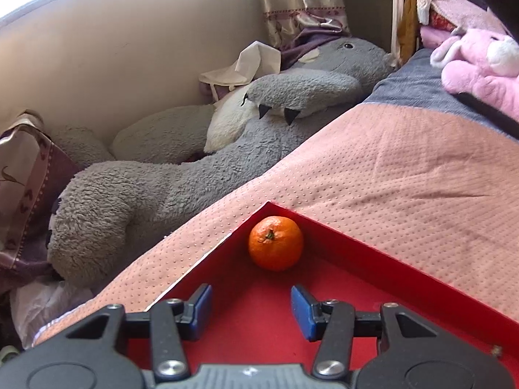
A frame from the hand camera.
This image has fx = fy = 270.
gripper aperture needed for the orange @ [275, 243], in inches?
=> 1.6 inches
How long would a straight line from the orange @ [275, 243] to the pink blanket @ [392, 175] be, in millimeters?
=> 166 millimeters
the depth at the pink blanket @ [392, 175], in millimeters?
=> 258 millimeters
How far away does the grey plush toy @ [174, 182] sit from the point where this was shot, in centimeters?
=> 66.6 centimeters
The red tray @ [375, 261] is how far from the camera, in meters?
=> 0.174 meters
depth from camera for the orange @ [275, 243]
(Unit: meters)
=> 0.183 meters
